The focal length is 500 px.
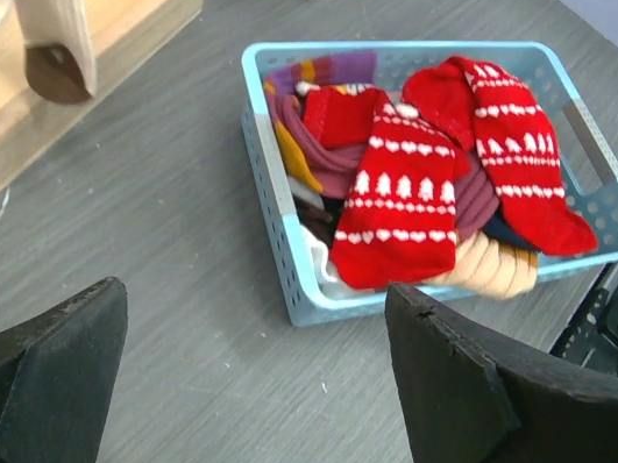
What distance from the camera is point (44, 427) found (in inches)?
3.50

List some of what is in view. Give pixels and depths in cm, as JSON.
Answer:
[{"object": "basket", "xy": [421, 49], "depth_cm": 42.9}]

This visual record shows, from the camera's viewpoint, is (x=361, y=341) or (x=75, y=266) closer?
(x=75, y=266)

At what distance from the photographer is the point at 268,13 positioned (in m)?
0.512

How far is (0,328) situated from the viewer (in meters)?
0.316

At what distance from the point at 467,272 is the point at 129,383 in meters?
0.231

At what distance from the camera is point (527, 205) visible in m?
0.368

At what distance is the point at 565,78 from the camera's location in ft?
1.523

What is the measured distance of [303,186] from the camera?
349 mm

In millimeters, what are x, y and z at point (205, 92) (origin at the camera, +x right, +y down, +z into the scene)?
(-94, -126, 446)

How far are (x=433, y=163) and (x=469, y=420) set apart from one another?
0.279 meters

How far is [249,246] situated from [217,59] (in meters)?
0.191

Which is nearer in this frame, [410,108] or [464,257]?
[464,257]

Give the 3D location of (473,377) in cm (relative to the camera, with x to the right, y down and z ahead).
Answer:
(2.8, 2.5, 9.0)

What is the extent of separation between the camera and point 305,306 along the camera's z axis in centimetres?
31.6

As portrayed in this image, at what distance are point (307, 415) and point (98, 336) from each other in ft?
0.863

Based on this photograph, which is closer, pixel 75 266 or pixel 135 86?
pixel 75 266

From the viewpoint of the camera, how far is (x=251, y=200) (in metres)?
0.414
